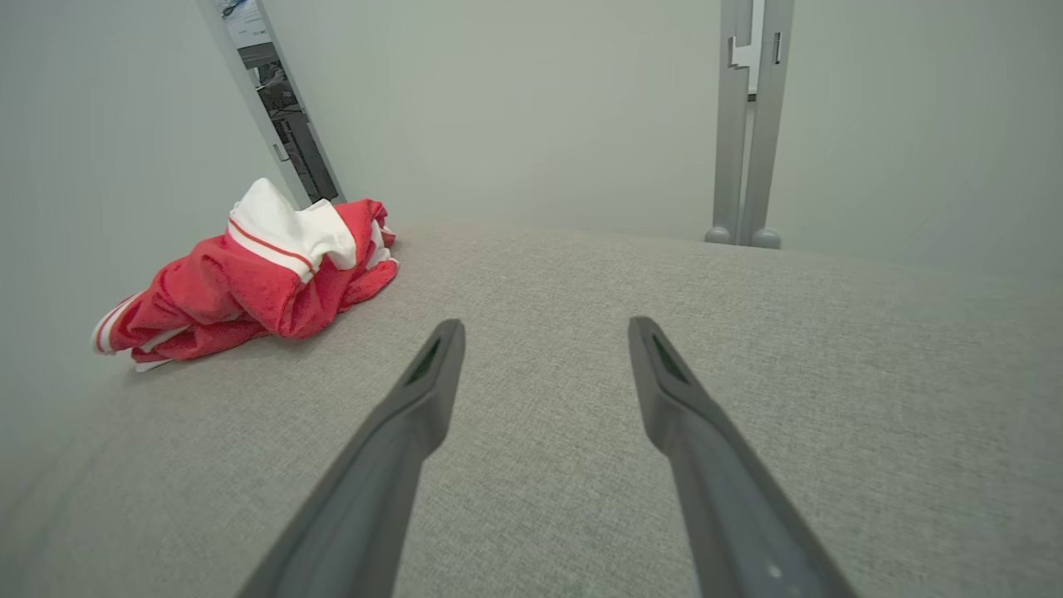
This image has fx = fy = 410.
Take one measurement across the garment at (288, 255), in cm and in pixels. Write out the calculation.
Physical size ~ 26.3 cm
Edge pixels: (132, 357), (374, 200)
Apparent size = sqrt((374 - 132)**2 + (357 - 200)**2) = 288 px
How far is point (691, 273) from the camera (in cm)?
31.3
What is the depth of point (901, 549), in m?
0.139
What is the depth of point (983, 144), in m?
0.429
